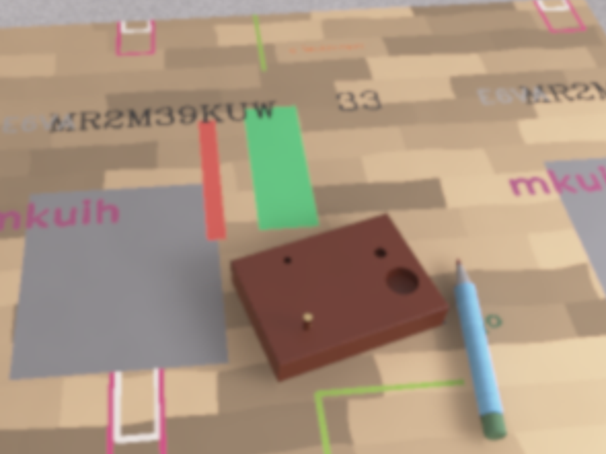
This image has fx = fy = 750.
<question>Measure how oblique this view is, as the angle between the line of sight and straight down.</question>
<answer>around 40 deg</answer>
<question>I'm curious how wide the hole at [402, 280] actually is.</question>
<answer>around 2 centimeters</answer>
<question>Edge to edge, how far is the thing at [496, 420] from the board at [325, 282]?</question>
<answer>around 1 centimeter</answer>
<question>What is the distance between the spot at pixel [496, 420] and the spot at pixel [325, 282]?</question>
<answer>around 11 centimeters</answer>
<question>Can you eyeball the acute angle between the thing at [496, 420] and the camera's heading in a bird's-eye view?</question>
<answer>around 7 deg</answer>
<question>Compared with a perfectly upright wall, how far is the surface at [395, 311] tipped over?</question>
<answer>around 89 deg</answer>
